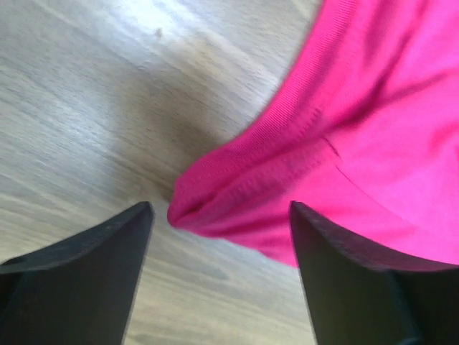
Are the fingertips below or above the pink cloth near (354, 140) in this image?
below
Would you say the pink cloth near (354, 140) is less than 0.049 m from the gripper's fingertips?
no
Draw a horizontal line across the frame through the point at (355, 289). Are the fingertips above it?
yes
